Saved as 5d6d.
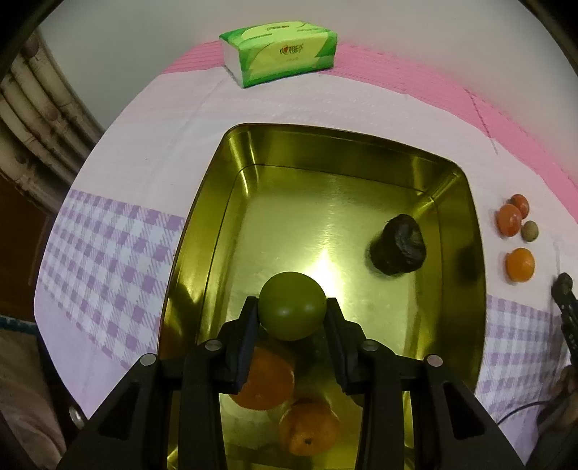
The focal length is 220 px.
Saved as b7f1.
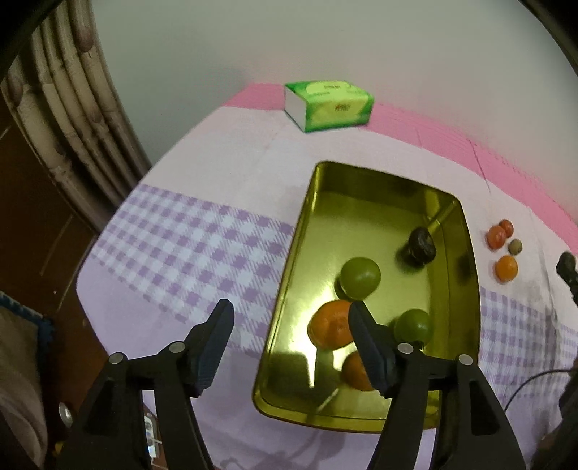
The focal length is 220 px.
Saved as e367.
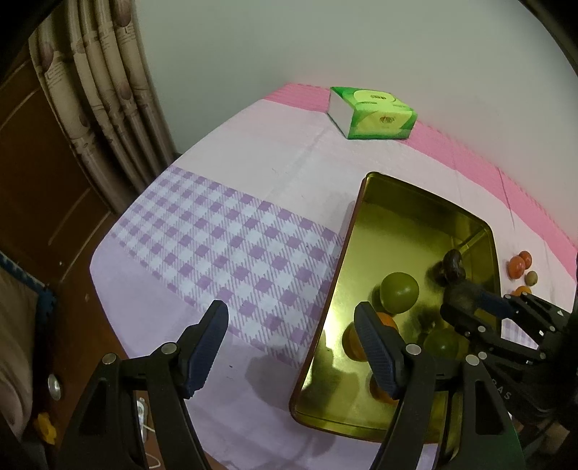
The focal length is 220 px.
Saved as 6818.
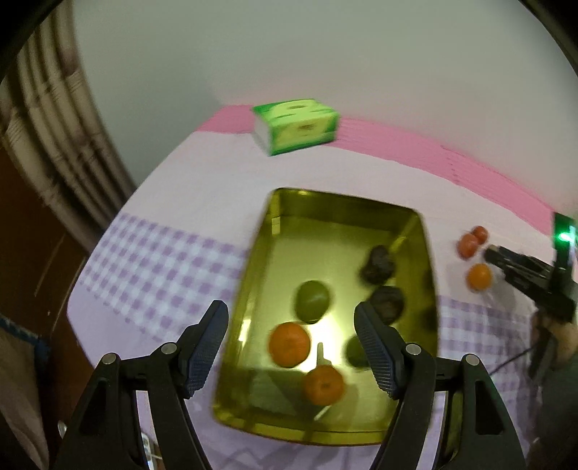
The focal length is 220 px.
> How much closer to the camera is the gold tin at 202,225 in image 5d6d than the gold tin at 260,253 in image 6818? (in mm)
97mm
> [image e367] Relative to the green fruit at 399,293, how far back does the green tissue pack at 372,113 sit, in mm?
114mm
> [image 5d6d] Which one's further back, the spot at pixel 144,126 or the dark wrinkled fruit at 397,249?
the spot at pixel 144,126
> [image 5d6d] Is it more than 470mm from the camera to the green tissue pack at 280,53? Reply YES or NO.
NO
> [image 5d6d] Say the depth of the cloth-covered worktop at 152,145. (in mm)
194mm
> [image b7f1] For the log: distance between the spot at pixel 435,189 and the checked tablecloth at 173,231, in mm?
303mm
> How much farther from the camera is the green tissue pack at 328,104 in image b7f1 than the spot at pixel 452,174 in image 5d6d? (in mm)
165mm
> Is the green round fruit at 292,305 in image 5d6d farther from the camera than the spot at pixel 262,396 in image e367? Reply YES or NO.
NO
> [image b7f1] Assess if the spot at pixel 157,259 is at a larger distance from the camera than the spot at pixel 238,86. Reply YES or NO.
NO
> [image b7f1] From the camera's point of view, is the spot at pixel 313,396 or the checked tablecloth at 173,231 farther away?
the checked tablecloth at 173,231
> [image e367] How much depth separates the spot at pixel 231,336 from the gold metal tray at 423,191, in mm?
31mm
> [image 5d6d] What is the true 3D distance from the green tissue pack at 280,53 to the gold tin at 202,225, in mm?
225mm
